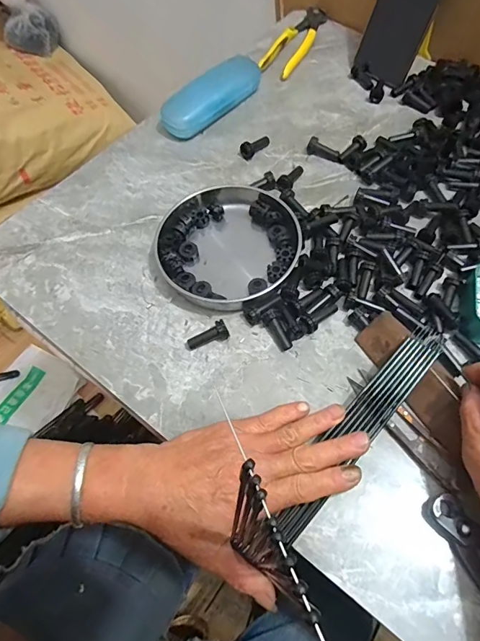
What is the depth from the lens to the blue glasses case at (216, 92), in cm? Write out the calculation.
Edges: (164, 129), (256, 62)
True size across the view: about 13.9 cm
Apparent size = sqrt((256 - 164)^2 + (129 - 62)^2) = 114 px
Focal length: about 410 px
Depth = focal length * true size / apparent size = 410 * 13.9 / 114 = 50.0 cm
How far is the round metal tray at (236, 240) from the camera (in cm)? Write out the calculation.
Edges: (152, 246), (303, 246)
True size across the view: about 15.2 cm
Apparent size = 303 - 152 = 151 px
Depth = focal length * true size / apparent size = 410 * 15.2 / 151 = 41.3 cm
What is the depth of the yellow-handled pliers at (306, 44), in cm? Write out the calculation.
Edges: (312, 7), (261, 72)
True size across the view: about 11.7 cm
Apparent size = sqrt((312 - 261)^2 + (72 - 7)^2) = 83 px
Depth = focal length * true size / apparent size = 410 * 11.7 / 83 = 57.8 cm
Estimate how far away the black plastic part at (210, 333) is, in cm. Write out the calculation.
Edges: (186, 347), (227, 327)
True size across the view: about 4.2 cm
Apparent size = sqrt((227 - 186)^2 + (347 - 327)^2) = 46 px
Depth = focal length * true size / apparent size = 410 * 4.2 / 46 = 37.4 cm
